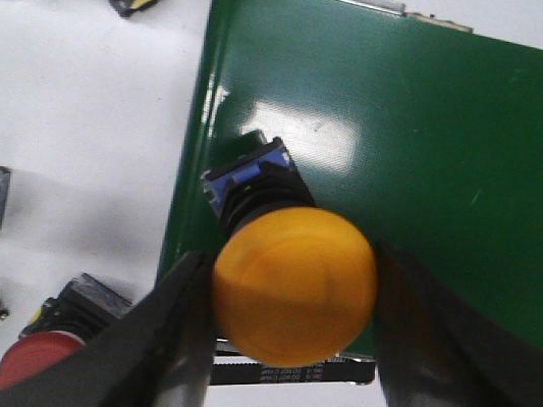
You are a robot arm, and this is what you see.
> Which side of the yellow button seen at (x=293, y=292), right or left in the image, would need padding to protect it from a sideways knock against the red button seen at (x=38, y=351)?
A) left
B) right
A) left
> Which fits the blank to make this false, farther from or closer to: 'the yellow button seen at (x=293, y=292) is ___ the camera than the red button seen at (x=38, y=351)'?
A) closer to
B) farther from
B) farther from
> To drag the yellow button seen at (x=293, y=292) away from the red button seen at (x=38, y=351), should I pull it rightward in the picture?
A) yes
B) no
A) yes
